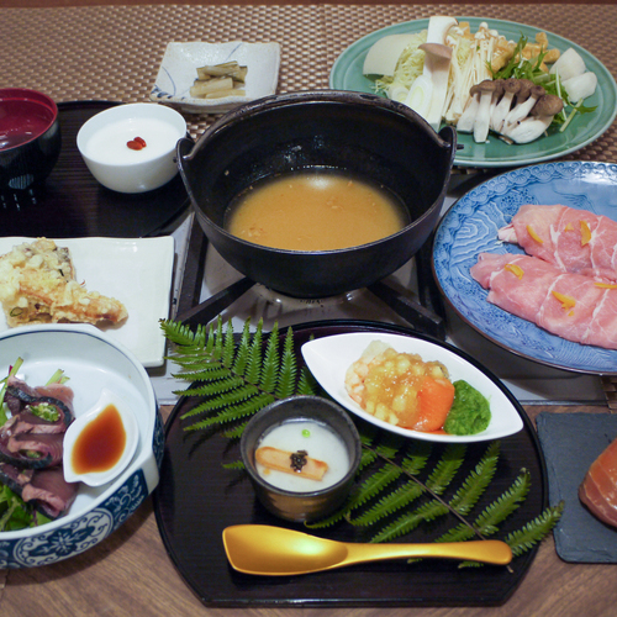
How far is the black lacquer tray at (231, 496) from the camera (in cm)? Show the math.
Edges: (161, 464), (544, 464)
Actual size ≈ 25.0 cm
Size in the image = 544 - 161 = 383 px
Focal length ≈ 790 px
Distance = focal length × actual size / size in the image = 790 × 25.0 / 383 = 51.6 cm
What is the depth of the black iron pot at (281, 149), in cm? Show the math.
Edges: (177, 162), (452, 162)
Actual size ≈ 22.8 cm
Size in the image = 452 - 177 = 275 px
Distance = focal length × actual size / size in the image = 790 × 22.8 / 275 = 65.5 cm
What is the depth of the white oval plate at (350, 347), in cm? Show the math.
Edges: (300, 350), (522, 424)
Actual size ≈ 17.0 cm
Size in the image = √((522 - 300)² + (424 - 350)²) = 234 px
Distance = focal length × actual size / size in the image = 790 × 17.0 / 234 = 57.4 cm
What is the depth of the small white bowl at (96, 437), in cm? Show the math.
Edges: (103, 389), (103, 484)
Actual size ≈ 6.5 cm
Size in the image = 484 - 389 = 95 px
Distance = focal length × actual size / size in the image = 790 × 6.5 / 95 = 54.1 cm
